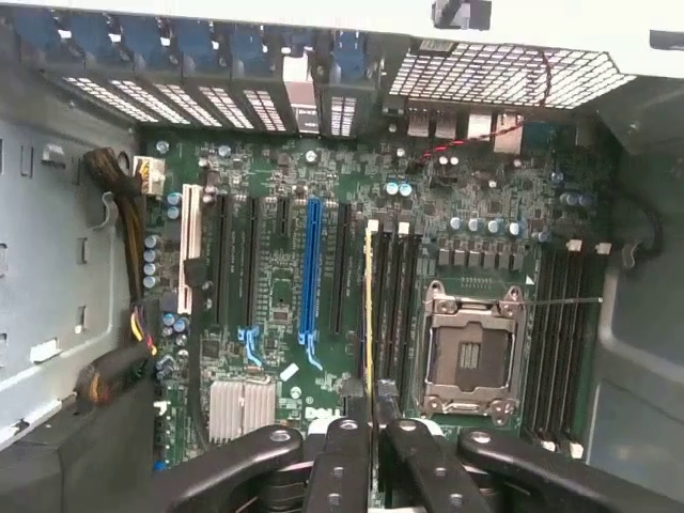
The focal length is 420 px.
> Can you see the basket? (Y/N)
N
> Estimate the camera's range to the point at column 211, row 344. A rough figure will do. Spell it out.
Three hundred thirty millimetres
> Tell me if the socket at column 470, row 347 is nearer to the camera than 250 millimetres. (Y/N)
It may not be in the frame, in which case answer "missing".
N
